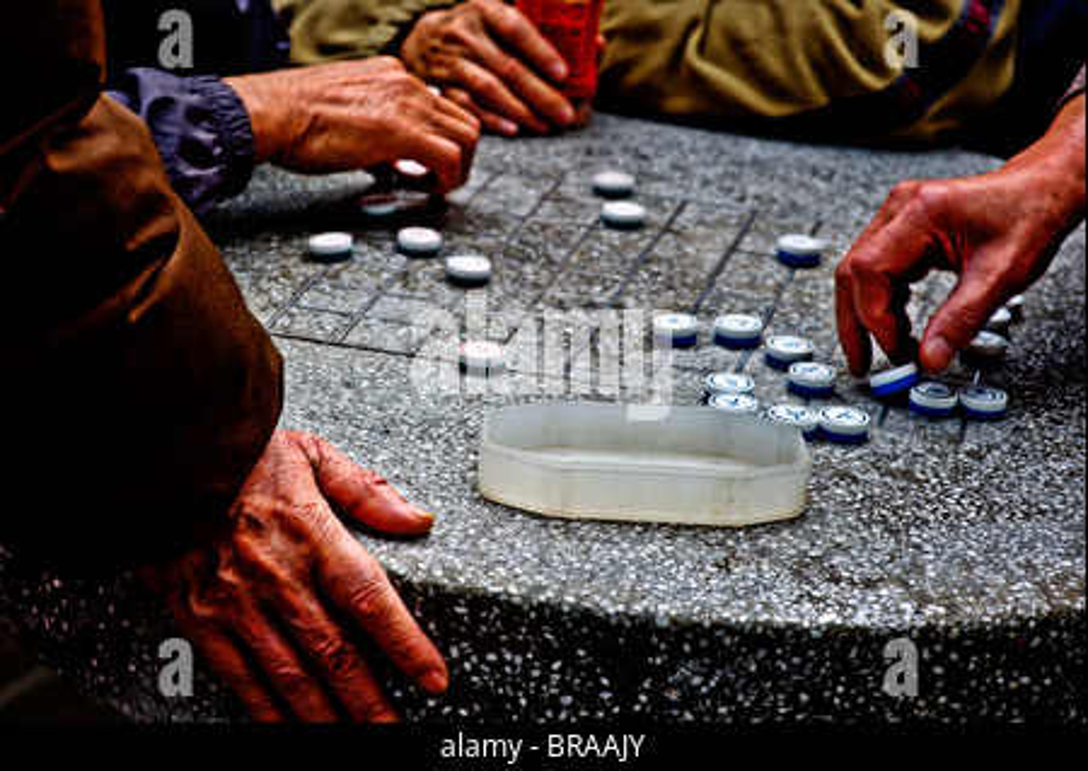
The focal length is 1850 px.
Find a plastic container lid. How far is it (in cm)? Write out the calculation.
Position in the image: (641, 465)
Endpoints: (479, 453), (808, 474)
Span in the image = √((808 - 479)² + (474 - 453)²) = 330 px
Actual span ≈ 18.5 cm
Depth = focal length · actual span / span in the image = 1850 · 18.5 / 330 = 103.7 cm
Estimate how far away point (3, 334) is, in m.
0.92
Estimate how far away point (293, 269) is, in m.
1.30
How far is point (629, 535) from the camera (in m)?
1.03
